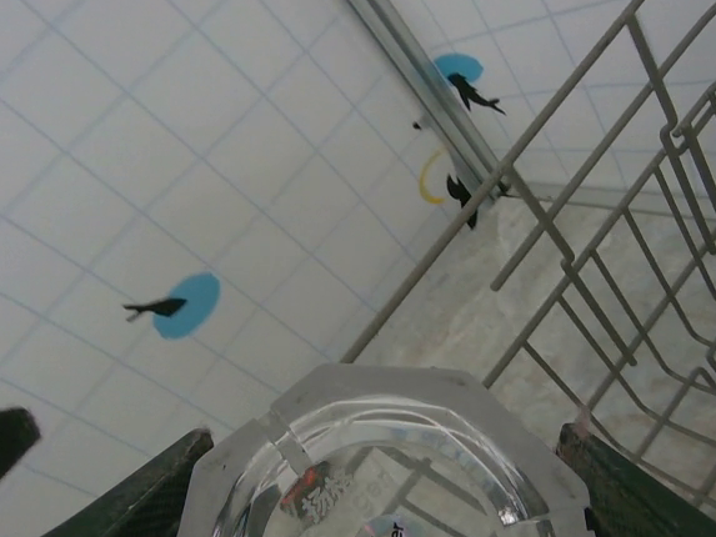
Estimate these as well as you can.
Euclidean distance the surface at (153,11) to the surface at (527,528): 526 mm.
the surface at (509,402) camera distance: 415 mm.
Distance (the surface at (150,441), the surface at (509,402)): 392 mm.
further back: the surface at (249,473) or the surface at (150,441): The surface at (150,441).
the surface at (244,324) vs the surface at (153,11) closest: The surface at (153,11).
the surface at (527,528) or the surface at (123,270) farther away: The surface at (123,270).
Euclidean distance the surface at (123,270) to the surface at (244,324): 140 mm.
